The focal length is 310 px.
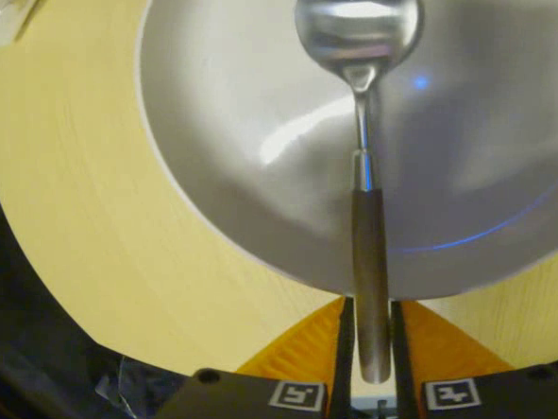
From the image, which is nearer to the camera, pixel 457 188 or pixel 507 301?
pixel 457 188

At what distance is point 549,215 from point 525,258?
0.079 feet

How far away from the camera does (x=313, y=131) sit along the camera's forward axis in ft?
0.41

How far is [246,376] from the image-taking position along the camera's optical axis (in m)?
0.08

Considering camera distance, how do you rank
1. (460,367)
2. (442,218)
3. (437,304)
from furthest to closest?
1. (437,304)
2. (442,218)
3. (460,367)

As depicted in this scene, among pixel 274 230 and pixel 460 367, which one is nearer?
pixel 460 367

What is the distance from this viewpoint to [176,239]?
187mm

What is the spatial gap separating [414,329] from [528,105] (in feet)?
0.37

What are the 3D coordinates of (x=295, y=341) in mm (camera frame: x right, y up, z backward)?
(2, -54, -102)

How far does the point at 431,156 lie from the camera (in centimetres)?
11.3

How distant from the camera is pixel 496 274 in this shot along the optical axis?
0.10m

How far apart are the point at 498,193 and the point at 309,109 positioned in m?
0.09

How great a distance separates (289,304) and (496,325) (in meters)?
0.13

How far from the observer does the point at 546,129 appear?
87 millimetres

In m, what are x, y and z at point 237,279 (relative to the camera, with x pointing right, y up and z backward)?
(-0.028, -0.049, -0.188)

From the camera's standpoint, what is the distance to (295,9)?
0.10 metres

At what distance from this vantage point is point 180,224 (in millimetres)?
180

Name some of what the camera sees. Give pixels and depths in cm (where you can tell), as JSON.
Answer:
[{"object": "plate", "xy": [525, 110], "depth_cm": 8.8}, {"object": "table", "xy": [70, 205]}, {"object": "spoon", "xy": [360, 110], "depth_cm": 10.6}]
